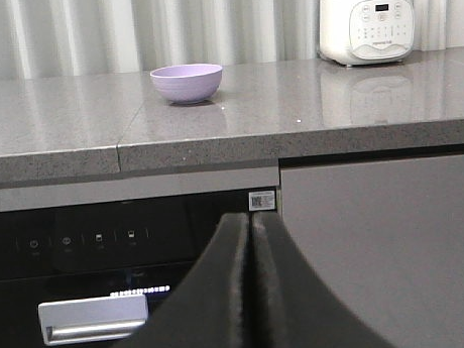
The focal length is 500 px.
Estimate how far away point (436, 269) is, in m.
0.823
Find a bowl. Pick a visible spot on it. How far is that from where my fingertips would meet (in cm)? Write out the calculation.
Where the fingertips would meet: at (253, 249), depth ~ 12.0 cm
Bowl: at (182, 84), depth ~ 85.9 cm
Ahead = object depth - fingertip depth = 85.9 - 12.0 = 73.9 cm
Right of the fingertips ~ -12.2 cm
Down from the fingertips ~ -9.9 cm
Straight-line distance = sqrt(ahead**2 + right**2 + down**2) = sqrt(73.9**2 + (-12.2)**2 + (-9.9)**2) = 75.6 cm
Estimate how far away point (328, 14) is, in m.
1.164
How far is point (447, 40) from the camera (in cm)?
133.1
